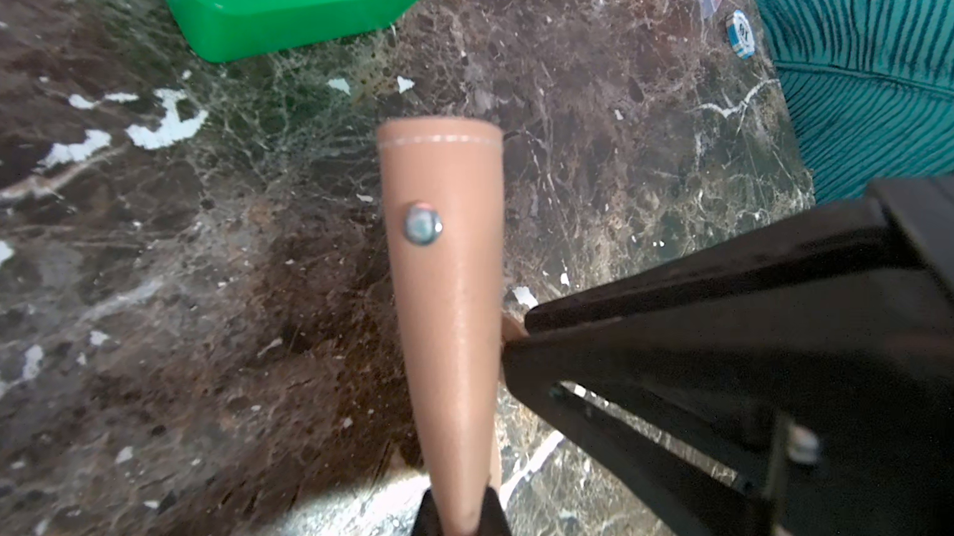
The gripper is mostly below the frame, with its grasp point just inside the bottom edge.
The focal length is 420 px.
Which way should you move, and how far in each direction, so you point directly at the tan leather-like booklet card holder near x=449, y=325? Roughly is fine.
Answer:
left by 0 cm and up by 5 cm
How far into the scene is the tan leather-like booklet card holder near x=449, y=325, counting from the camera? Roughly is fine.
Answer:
7 cm
